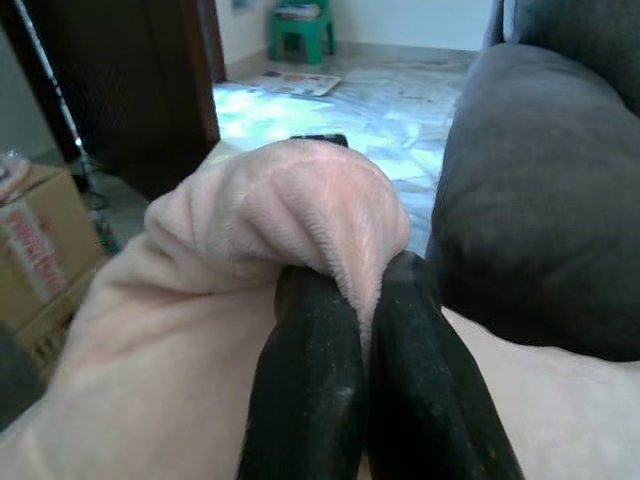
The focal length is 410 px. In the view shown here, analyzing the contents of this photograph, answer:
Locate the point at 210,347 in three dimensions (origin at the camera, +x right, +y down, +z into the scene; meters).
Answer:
(-0.032, 0.031, 0.113)

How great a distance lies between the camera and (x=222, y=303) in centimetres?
11.3

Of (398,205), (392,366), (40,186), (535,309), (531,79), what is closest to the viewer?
(392,366)

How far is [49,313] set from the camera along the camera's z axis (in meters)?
0.690

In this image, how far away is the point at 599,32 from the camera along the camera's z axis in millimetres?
640

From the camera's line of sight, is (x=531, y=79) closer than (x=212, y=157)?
Yes

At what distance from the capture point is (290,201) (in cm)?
7.4

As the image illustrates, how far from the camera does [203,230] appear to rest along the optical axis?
0.100m

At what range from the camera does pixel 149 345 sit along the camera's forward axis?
0.378 ft

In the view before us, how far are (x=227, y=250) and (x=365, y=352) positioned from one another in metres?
0.041

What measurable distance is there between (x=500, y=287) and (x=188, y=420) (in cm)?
26.0

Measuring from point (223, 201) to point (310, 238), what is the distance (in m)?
0.027

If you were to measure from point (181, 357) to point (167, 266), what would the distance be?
0.026 m

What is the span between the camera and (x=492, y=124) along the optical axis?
0.401m

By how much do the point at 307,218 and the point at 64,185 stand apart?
75.5 cm

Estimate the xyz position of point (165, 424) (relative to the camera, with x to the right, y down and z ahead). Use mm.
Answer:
(-42, 50, 107)

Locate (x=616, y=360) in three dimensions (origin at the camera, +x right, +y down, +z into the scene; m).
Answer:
(0.219, 0.092, 0.299)

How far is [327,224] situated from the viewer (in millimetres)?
71

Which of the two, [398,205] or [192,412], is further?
[192,412]

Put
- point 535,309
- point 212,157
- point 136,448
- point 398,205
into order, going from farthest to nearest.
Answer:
point 212,157 > point 535,309 > point 136,448 > point 398,205

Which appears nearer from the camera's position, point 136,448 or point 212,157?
point 136,448

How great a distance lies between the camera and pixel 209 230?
0.319ft

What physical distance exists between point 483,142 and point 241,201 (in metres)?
0.349
